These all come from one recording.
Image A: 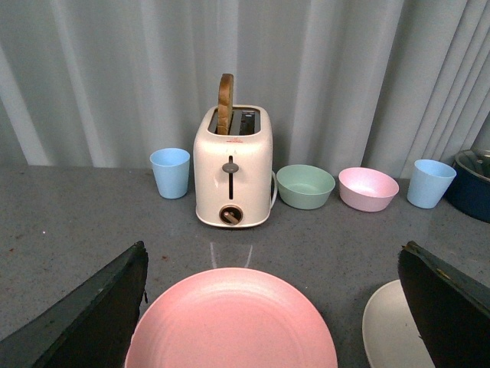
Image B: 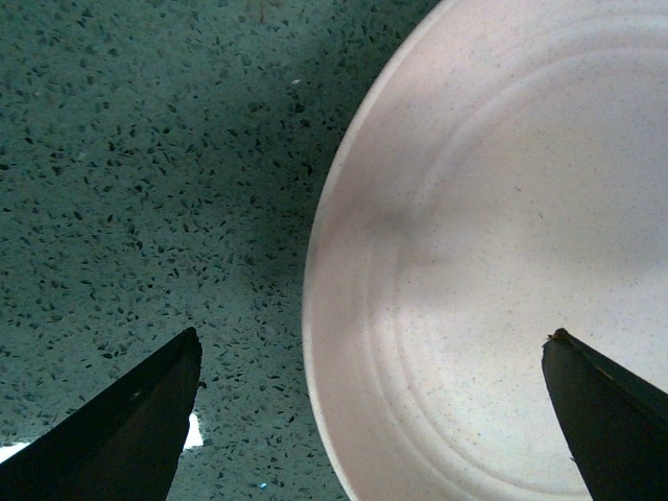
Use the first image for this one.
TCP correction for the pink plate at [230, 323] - left by 2.7cm, down by 27.5cm
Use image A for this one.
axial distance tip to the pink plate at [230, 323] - 17.5cm
